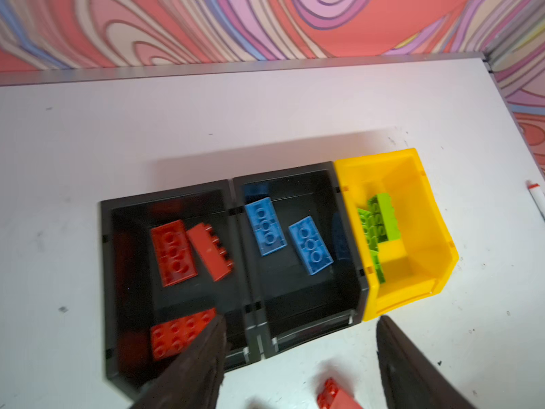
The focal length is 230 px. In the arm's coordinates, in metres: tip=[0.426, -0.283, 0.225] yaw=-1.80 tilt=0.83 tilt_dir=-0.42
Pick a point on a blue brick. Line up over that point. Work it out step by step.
Blue brick: at (309, 243)
Where the gripper would land: (269, 309)
Offset right in the image ≈ 0.056 m
Offset up in the image ≈ 0.069 m
Image right, in the arm's axes = (cos(yaw), sin(yaw)) = (cos(-1.80), sin(-1.80)) = (-0.227, -0.974)
Image up, in the arm's axes = (-sin(yaw), cos(yaw)) = (0.974, -0.227)
Move = offset right × image right + offset up × image up = 0.056 × (-0.227, -0.974) + 0.069 × (0.974, -0.227) = (0.054, -0.070) m
Target = tip + move = (0.426, -0.283) + (0.054, -0.070) = (0.480, -0.353) m
Length of the move = √(0.054² + (-0.070)²) = 0.088 m
Lined up already (within 0.02 m)? 0.088 ≥ 0.02, so no
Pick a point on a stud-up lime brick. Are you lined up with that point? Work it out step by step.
Stud-up lime brick: at (386, 227)
Where the gripper would land: (269, 309)
Offset right in the image ≈ 0.159 m
Offset up in the image ≈ 0.089 m
Image right, in the arm's axes = (cos(yaw), sin(yaw)) = (cos(-1.80), sin(-1.80)) = (-0.227, -0.974)
Image up, in the arm's axes = (-sin(yaw), cos(yaw)) = (0.974, -0.227)
Move = offset right × image right + offset up × image up = 0.159 × (-0.227, -0.974) + 0.089 × (0.974, -0.227) = (0.051, -0.175) m
Target = tip + move = (0.426, -0.283) + (0.051, -0.175) = (0.477, -0.458) m
Length of the move = √(0.051² + (-0.175)²) = 0.182 m
Lined up (within 0.02 m)? 0.182 ≥ 0.02, so no
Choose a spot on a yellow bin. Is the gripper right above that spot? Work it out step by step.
Yellow bin: at (418, 259)
Where the gripper would land: (269, 309)
Offset right in the image ≈ 0.213 m
Offset up in the image ≈ 0.053 m
Image right, in the arm's axes = (cos(yaw), sin(yaw)) = (cos(-1.80), sin(-1.80)) = (-0.227, -0.974)
Image up, in the arm's axes = (-sin(yaw), cos(yaw)) = (0.974, -0.227)
Move = offset right × image right + offset up × image up = 0.213 × (-0.227, -0.974) + 0.053 × (0.974, -0.227) = (0.003, -0.219) m
Target = tip + move = (0.426, -0.283) + (0.003, -0.219) = (0.429, -0.502) m
Length of the move = √(0.003² + (-0.219)²) = 0.219 m
Lined up (within 0.02 m)? 0.219 ≥ 0.02, so no
